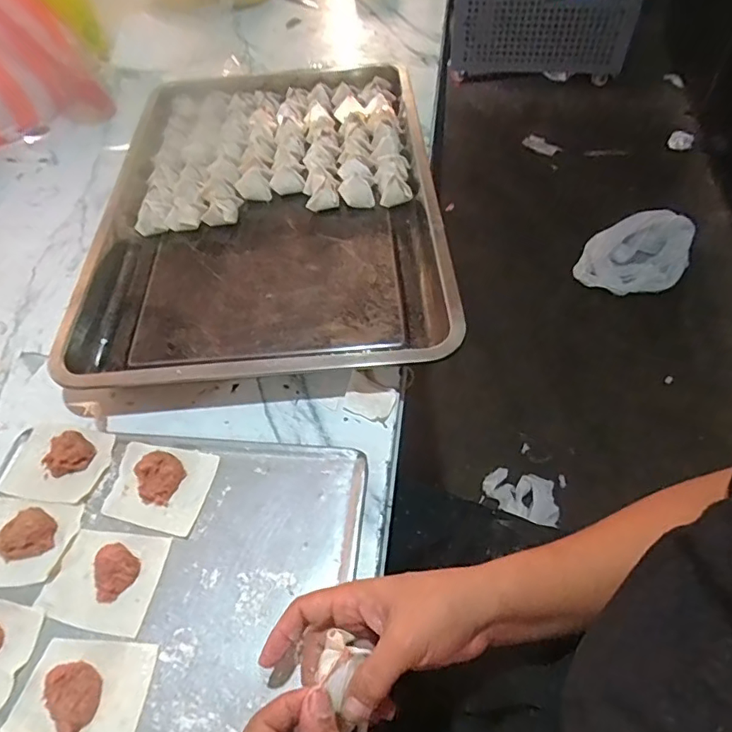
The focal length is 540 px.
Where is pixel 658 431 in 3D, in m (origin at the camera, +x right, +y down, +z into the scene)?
(0.729, 0.163, 1.347)

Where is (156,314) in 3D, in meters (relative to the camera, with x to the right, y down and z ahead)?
(-0.232, -0.057, 0.597)

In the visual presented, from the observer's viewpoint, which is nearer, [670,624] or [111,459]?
[670,624]

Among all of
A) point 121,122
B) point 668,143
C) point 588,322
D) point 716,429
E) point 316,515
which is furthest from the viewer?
point 668,143

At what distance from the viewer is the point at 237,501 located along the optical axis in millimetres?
457

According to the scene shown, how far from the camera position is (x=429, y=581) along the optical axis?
0.343m

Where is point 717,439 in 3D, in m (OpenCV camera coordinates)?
(0.838, 0.176, 1.286)

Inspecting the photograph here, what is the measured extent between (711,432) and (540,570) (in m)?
1.211

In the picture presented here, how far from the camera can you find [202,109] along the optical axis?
814 millimetres

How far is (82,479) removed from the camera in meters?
0.479

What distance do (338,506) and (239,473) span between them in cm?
9.4

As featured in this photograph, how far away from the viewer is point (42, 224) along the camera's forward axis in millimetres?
715

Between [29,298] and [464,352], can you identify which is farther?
[464,352]

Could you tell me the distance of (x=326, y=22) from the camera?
1.043m

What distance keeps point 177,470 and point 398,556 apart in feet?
0.672

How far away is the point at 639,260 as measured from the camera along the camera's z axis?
4.791ft

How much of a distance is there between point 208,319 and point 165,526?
0.233 meters

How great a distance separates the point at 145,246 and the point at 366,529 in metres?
0.463

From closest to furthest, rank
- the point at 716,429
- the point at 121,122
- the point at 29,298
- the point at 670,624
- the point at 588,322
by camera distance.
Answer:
the point at 670,624, the point at 29,298, the point at 121,122, the point at 716,429, the point at 588,322

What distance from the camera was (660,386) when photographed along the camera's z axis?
1387mm

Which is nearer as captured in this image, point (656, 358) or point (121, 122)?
point (121, 122)

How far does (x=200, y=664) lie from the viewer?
38.8 cm

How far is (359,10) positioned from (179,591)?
109.7 cm
